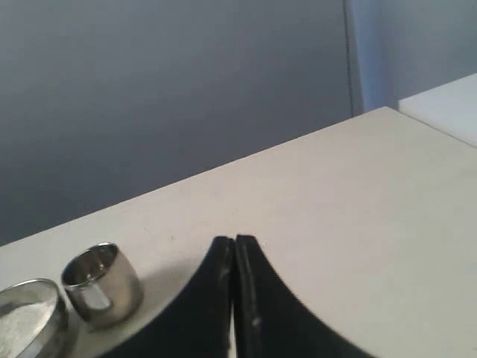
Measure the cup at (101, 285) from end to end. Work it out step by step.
Actual size ≈ 9.3 cm
Opposite edges: (83, 253), (122, 321)
Size in the image = √((122 - 83)² + (321 - 253)²) = 78 px
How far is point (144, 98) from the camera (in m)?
0.835
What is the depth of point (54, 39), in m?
0.741
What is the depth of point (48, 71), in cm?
76.1
